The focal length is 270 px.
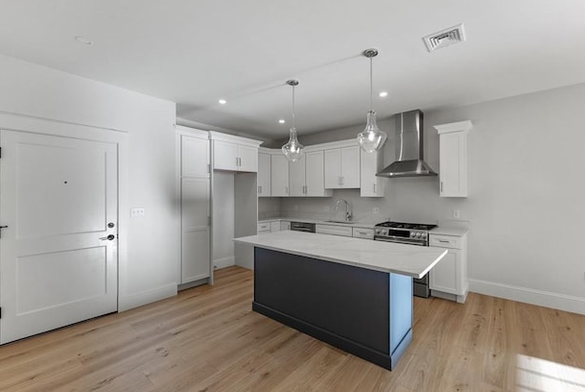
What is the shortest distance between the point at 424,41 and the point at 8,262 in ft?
14.5

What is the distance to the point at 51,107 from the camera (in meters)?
2.86

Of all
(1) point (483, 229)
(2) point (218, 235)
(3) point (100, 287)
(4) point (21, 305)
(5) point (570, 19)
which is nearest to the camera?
(5) point (570, 19)

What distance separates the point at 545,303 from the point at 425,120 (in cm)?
297

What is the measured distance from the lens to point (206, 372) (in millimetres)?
2197

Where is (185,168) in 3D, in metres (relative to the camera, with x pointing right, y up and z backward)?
(-1.62, 0.42, -4.07)

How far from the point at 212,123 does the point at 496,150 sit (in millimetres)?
4665

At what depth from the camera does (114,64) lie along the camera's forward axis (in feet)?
8.99

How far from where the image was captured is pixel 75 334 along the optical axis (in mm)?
2832

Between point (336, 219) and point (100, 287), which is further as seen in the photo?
point (336, 219)

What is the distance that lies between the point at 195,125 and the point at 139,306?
3.15m

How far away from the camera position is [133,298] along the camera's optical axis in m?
3.48

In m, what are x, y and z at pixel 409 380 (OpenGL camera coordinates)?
(0.91, -1.42, -2.04)

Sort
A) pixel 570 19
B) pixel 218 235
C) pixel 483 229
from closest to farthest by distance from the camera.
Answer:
pixel 570 19, pixel 483 229, pixel 218 235

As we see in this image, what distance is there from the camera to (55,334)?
9.30 feet

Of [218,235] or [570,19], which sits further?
[218,235]

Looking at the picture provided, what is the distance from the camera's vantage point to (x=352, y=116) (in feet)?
14.9

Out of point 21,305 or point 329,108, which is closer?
point 21,305

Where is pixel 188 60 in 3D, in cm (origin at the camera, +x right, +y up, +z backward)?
(-103, 135, -264)

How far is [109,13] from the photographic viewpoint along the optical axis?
6.46 feet

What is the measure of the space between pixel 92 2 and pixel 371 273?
115 inches

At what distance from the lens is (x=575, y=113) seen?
3207 millimetres

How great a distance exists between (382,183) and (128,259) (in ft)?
13.3
